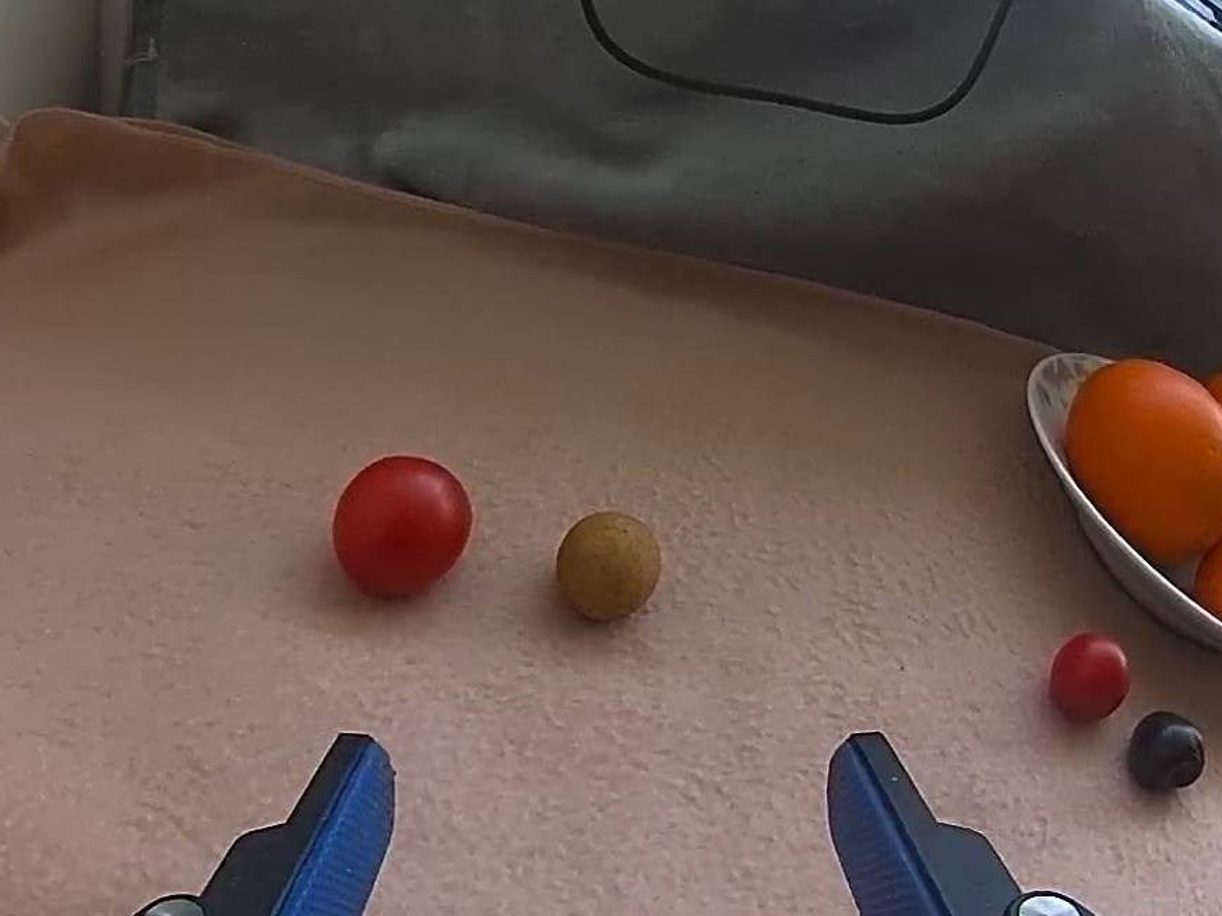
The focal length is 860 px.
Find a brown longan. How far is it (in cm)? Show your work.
Position in the image: (609, 563)
Edge pixels: (608, 511), (608, 623)
Apparent size = 623 - 511 = 112 px
Physical size ≈ 2.6 cm
Distance = focal length · physical size / apparent size = 860 · 2.6 / 112 = 20.0 cm
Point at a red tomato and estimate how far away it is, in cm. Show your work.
Position in the image: (401, 522)
Edge pixels: (345, 580), (453, 472)
Apparent size = √((453 - 345)² + (580 - 472)²) = 153 px
Physical size ≈ 3.5 cm
Distance = focal length · physical size / apparent size = 860 · 3.5 / 153 = 19.7 cm
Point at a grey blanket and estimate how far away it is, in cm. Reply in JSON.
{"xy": [768, 16], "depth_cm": 26.6}
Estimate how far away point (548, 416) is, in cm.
25.7
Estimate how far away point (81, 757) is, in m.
0.14
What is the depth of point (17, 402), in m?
0.21
